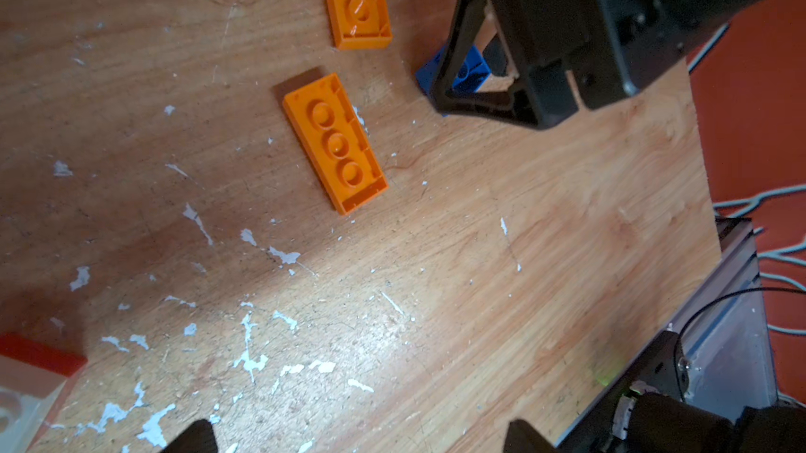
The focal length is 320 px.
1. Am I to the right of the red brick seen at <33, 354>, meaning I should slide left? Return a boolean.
True
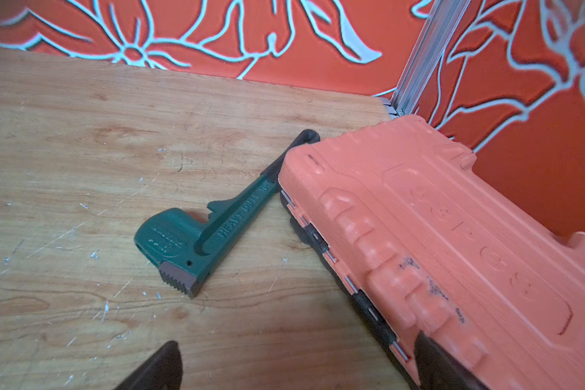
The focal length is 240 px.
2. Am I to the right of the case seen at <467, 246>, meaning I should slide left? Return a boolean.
False
